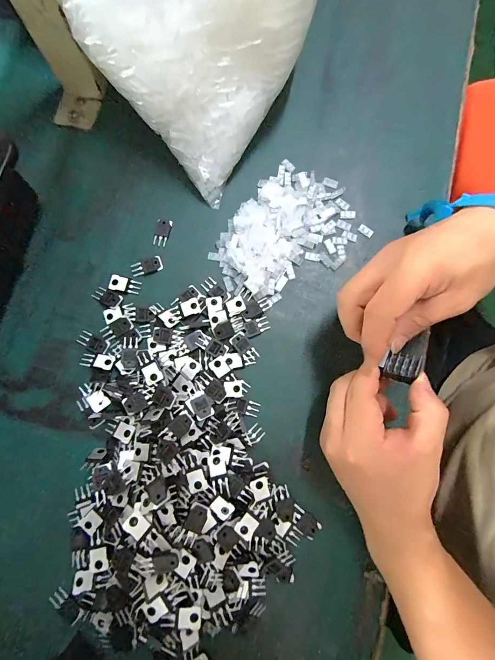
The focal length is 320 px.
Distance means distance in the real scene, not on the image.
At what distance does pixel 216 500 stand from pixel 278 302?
7.39 inches

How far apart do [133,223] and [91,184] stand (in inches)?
2.81

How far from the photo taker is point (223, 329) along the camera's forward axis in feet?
1.022

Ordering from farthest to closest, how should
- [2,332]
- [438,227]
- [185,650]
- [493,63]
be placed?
[493,63] > [2,332] > [185,650] > [438,227]

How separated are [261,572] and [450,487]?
0.190 meters

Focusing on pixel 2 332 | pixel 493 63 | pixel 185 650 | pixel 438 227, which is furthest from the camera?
pixel 493 63

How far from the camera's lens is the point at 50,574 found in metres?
0.284

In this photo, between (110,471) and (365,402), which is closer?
(365,402)

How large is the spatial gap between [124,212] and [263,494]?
31.4 cm

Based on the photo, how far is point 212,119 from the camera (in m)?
0.301

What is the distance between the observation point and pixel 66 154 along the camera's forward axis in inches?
14.02

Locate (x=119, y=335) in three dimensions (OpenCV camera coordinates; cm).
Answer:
(-12.6, 0.5, 31.5)

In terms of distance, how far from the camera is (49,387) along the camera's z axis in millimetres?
313

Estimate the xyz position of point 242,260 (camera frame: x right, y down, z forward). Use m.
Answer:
(-0.005, -0.070, 0.323)

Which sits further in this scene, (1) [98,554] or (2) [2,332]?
(2) [2,332]

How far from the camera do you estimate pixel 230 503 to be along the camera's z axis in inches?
10.51

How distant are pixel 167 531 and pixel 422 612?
191 millimetres

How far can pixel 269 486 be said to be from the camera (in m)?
0.285

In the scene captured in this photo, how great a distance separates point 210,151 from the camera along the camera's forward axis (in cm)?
31.5

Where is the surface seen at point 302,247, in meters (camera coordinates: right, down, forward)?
(0.057, -0.086, 0.335)

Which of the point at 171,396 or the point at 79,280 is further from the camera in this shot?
the point at 79,280

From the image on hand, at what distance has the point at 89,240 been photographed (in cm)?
34.1

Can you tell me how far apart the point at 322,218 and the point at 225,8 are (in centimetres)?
19.2
